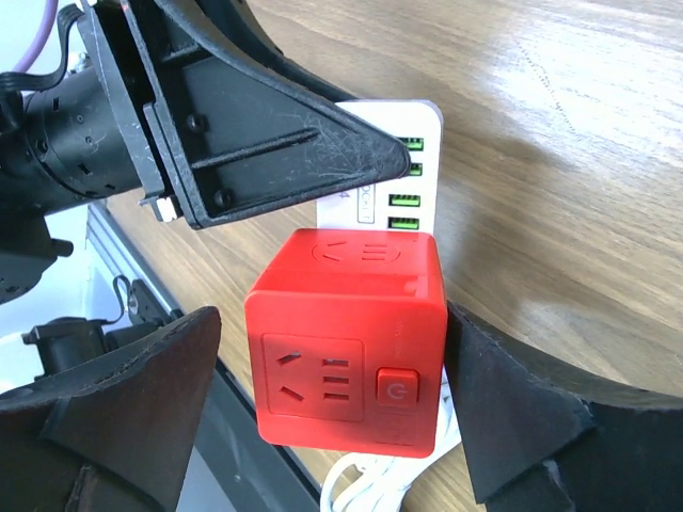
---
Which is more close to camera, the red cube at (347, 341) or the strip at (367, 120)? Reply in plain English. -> The red cube is closer.
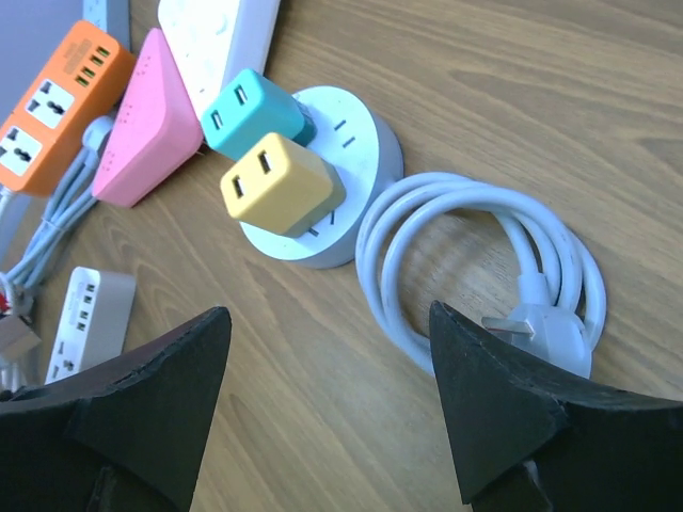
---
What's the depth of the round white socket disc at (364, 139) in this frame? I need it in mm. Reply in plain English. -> Its depth is about 210 mm.
